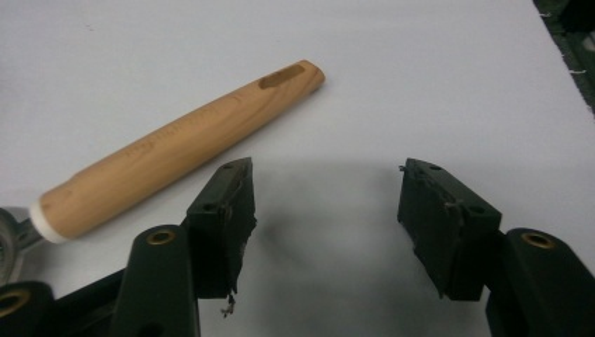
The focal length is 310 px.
**Question:** How much does the wooden-handled scoop measure along its longest side?
**Answer:** 117 mm

**Question:** Looking at the wooden-handled scoop, how wide is it?
**Answer:** 20 mm

**Question:** Tell me the distance between the camera and the wooden-handled scoop.
**Answer:** 112 mm

